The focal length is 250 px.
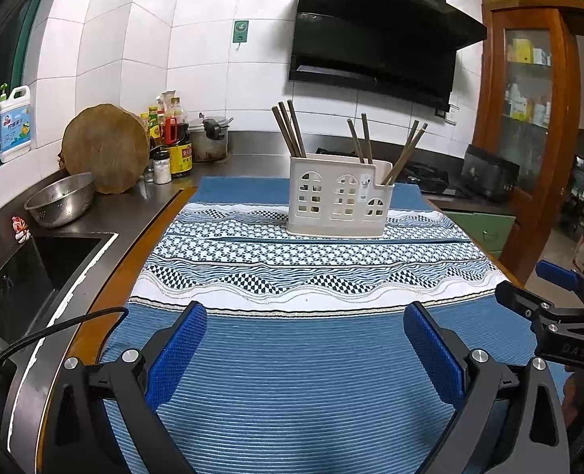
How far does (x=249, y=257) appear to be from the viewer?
39.0 centimetres

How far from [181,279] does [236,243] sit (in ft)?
0.399

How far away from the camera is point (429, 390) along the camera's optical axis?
0.644 ft

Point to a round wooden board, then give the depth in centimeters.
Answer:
[107, 148], 57.6 centimeters

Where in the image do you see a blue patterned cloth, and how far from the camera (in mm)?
(302,367), 233 mm

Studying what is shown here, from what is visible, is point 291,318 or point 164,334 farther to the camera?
point 291,318

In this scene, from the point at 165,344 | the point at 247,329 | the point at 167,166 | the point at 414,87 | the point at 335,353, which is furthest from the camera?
the point at 414,87

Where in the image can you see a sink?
(44,263)

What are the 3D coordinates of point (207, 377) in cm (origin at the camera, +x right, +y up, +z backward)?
(-8.8, -14.3, -21.0)

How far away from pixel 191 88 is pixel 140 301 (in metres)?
1.116

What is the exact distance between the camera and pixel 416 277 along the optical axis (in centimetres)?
36.7

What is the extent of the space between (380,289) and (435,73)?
1.270 meters

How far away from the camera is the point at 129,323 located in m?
0.249

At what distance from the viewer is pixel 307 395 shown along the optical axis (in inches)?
8.00

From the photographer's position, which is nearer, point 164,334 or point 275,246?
point 164,334

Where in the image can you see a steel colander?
[61, 199]

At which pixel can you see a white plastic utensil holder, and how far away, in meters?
(339, 196), 0.416 meters

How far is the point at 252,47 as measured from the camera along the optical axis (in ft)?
2.986

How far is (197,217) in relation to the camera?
49.8 centimetres

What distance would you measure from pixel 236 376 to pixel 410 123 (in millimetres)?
1403

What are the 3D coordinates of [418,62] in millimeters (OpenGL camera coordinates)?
(631, 894, -891)

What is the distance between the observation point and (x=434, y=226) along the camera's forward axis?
1.727ft
